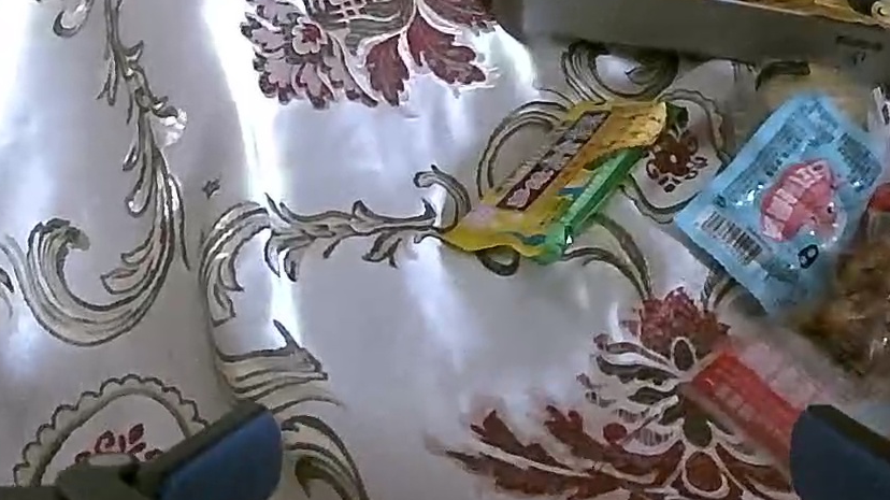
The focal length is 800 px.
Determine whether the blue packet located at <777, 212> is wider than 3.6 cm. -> yes
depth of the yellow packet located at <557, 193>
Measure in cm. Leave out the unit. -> 32.1
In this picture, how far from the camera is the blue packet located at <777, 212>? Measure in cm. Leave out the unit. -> 30.8
